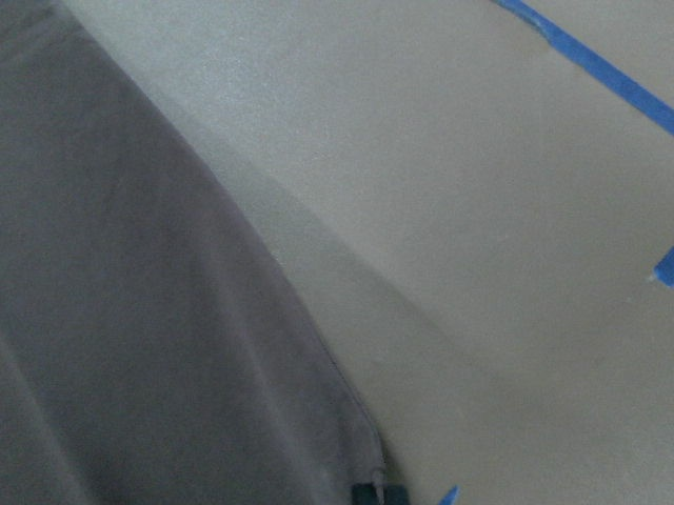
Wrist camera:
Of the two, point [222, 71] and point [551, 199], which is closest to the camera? point [551, 199]
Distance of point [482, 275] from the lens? 20.9 centimeters
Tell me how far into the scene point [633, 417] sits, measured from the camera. 19.0 centimeters
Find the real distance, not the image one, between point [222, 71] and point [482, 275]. 16.2 centimeters
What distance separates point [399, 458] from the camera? 19.7 centimeters
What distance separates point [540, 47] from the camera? 22.9 centimeters
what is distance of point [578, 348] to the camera 19.8 centimeters
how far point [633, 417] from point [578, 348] 3.2 centimeters
